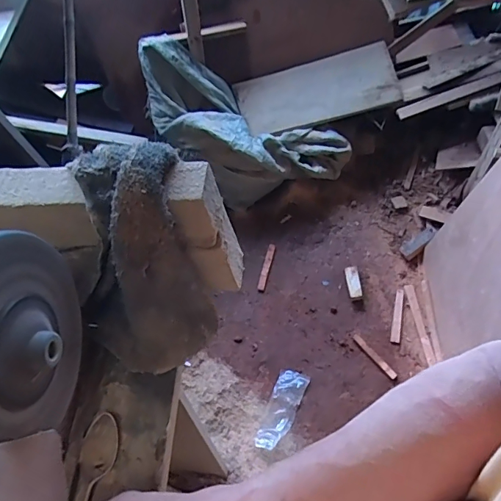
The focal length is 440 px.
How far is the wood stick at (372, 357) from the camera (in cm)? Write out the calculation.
Opposite edges: (353, 335), (396, 379)
Actual size: about 20.1 cm
Size in the image = sqrt((396 - 353)^2 + (379 - 335)^2) = 62 px
Depth = focal length * actual size / size in the image = 440 * 20.1 / 62 = 142.6 cm
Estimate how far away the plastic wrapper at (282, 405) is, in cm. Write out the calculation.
Opposite edges: (297, 371), (264, 450)
Actual size: about 25.8 cm
Size in the image = sqrt((297 - 264)^2 + (450 - 371)^2) = 86 px
Depth = focal length * actual size / size in the image = 440 * 25.8 / 86 = 132.0 cm
